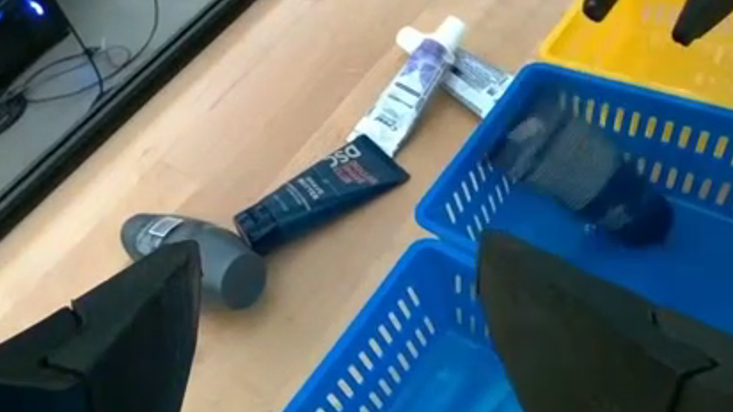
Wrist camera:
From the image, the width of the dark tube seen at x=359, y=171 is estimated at 0.03 m.
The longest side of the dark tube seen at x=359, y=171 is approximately 0.10 m.
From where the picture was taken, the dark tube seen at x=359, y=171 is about 0.35 m away.
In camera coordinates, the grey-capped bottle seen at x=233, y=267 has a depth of 0.29 m.
